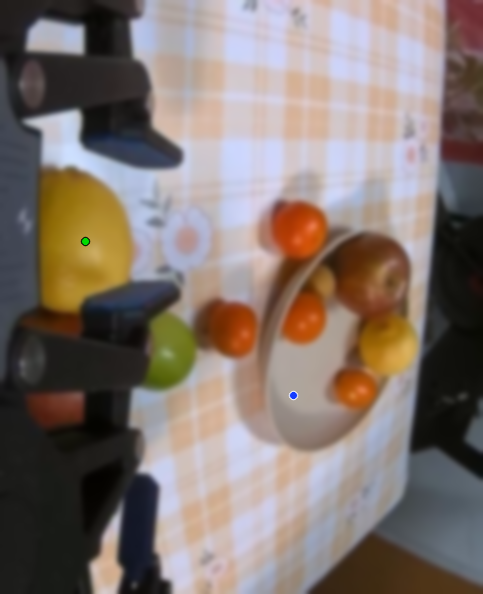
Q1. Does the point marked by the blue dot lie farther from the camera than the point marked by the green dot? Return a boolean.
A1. True

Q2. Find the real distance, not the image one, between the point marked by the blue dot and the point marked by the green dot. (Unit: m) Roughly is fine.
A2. 0.25

